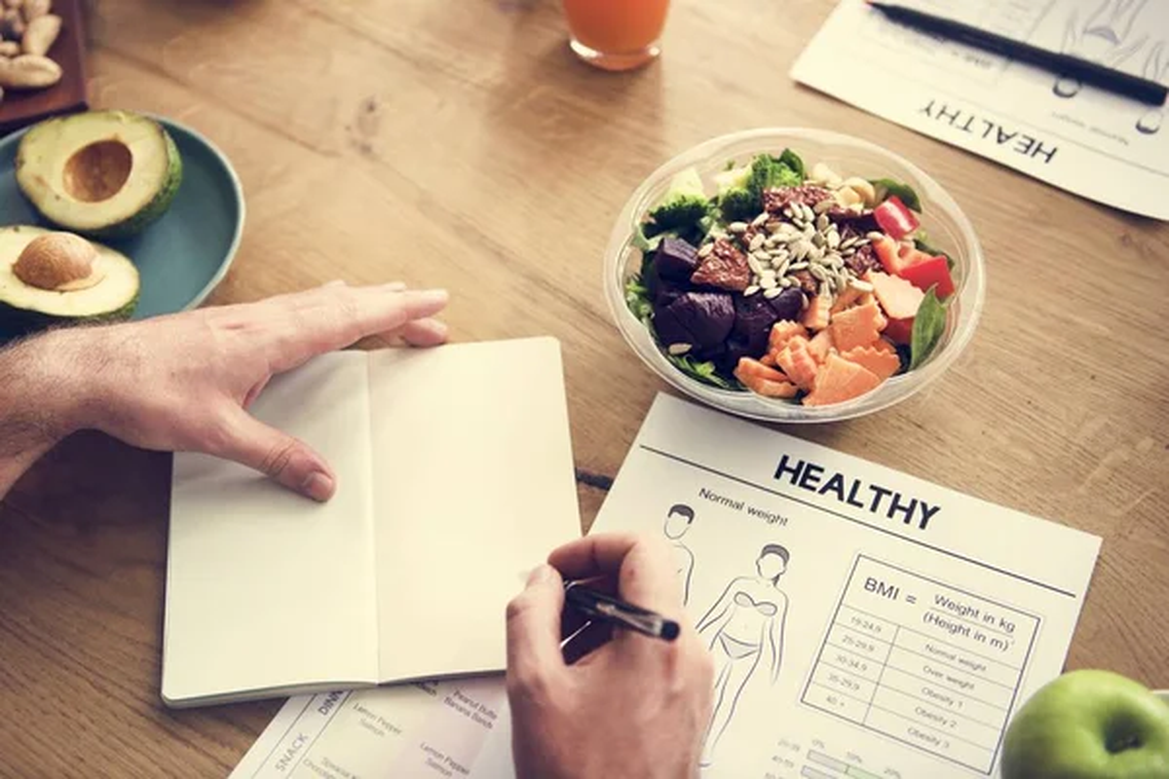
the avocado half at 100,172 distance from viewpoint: 82.9 cm
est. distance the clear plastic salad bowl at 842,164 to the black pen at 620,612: 28.7 cm
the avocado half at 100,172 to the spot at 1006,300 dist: 45.4 cm
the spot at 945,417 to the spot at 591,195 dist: 21.5 cm
